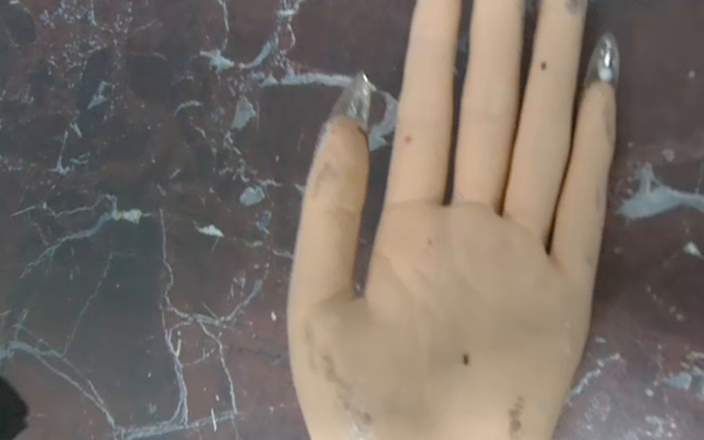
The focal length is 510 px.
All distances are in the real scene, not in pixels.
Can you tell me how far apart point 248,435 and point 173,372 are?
0.050 meters

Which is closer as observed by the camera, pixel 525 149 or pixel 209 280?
pixel 525 149

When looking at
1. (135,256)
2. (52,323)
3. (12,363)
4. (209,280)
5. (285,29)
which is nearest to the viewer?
(285,29)

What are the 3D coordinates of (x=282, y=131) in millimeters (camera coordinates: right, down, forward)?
(-25, -32, 218)

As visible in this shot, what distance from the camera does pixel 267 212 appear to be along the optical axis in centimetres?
22.2

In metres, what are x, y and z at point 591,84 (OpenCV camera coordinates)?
(0.071, -0.037, 0.144)

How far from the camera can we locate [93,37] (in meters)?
0.284

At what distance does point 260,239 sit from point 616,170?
0.143 metres

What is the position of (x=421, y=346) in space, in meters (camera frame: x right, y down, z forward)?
(0.020, 0.033, 0.138)

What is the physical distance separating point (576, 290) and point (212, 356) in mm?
167

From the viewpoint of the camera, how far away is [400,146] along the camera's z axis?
15.6cm

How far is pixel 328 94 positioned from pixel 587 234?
112mm

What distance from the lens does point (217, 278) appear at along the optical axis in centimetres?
23.7

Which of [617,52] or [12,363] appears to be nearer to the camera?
[617,52]

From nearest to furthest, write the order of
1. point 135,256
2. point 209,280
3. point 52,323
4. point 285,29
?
point 285,29 → point 209,280 → point 135,256 → point 52,323

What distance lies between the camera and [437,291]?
14.1 cm

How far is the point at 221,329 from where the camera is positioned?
23.6 cm

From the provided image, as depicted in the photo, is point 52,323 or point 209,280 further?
point 52,323

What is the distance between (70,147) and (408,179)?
0.210m

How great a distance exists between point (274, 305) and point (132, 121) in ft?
0.368

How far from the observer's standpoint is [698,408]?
0.129 meters

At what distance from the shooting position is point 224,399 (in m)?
0.235

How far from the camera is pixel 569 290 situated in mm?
135
